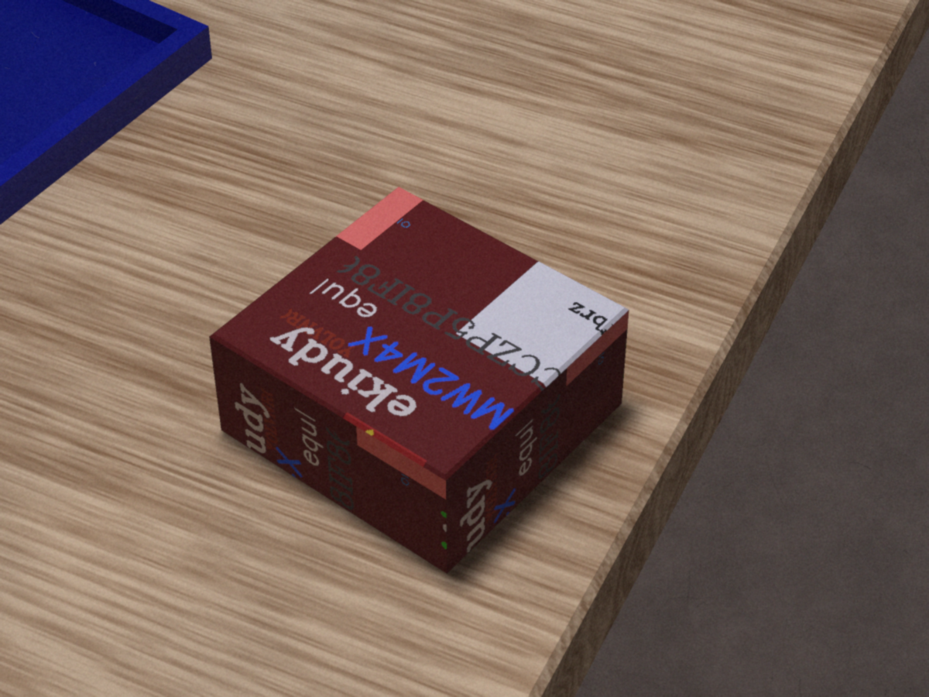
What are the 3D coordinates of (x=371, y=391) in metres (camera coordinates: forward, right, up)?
(0.442, -0.020, -0.009)

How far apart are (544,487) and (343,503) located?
0.05 metres

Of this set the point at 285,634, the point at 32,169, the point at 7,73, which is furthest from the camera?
the point at 7,73

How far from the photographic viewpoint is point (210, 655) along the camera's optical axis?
432 mm

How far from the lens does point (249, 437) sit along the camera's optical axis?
0.47 m

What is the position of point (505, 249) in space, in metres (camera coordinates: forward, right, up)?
(0.474, 0.010, 0.023)

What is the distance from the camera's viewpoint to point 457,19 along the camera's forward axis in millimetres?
593

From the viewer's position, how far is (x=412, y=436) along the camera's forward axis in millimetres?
432

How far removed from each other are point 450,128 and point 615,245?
0.211ft

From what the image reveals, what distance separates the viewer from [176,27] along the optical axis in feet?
1.87

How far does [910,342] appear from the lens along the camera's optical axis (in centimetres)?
158.0

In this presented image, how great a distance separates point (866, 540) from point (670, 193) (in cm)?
94.8

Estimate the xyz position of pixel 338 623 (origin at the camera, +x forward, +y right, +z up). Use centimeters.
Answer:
(43.8, -2.7, -5.9)

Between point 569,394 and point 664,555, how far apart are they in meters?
0.99

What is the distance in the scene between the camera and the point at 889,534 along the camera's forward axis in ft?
4.74

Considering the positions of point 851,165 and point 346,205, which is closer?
point 346,205

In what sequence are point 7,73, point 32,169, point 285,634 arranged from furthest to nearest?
point 7,73 → point 32,169 → point 285,634

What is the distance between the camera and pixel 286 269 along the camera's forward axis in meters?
0.52

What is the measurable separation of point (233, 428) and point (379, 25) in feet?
0.55

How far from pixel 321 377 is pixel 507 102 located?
0.488ft

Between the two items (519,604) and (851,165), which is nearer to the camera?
(519,604)

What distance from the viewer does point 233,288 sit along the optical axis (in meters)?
0.51

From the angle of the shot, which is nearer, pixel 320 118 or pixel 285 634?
pixel 285 634
